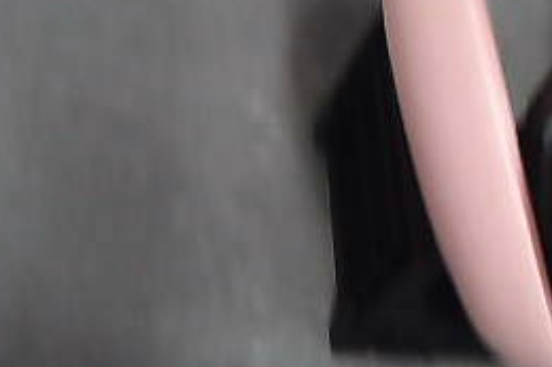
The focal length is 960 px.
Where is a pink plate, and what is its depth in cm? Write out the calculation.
Pixel: (440, 32)
Opposite edges: (406, 131), (511, 106)
Apparent size = √((511 − 406)² + (131 − 106)²) = 108 px
True size ≈ 3.4 cm
Depth = focal length × true size ÷ apparent size = 960 × 3.4 ÷ 108 = 30.2 cm
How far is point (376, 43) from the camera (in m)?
0.386
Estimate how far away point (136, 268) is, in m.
0.380
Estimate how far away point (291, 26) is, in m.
0.480
